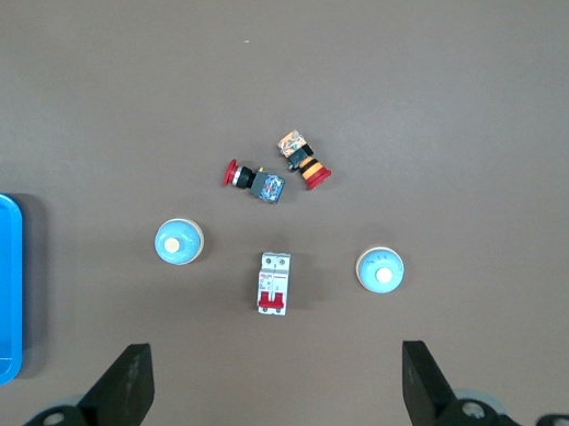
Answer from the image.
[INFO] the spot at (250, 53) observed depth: 23 inches.
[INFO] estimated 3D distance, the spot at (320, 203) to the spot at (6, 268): 18 inches.
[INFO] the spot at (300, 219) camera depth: 23 inches.
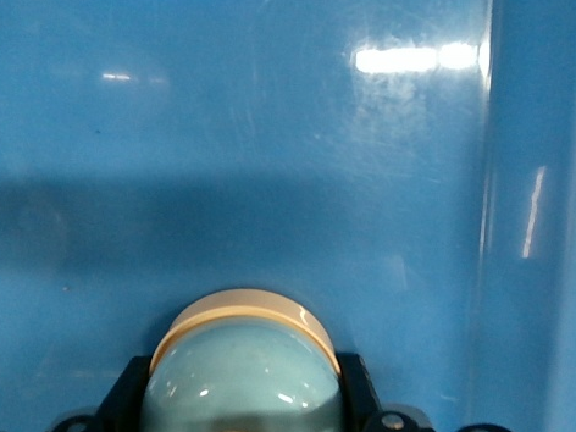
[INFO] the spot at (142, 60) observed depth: 6 inches.
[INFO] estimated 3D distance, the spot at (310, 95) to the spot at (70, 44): 3 inches.
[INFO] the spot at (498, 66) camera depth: 5 inches.
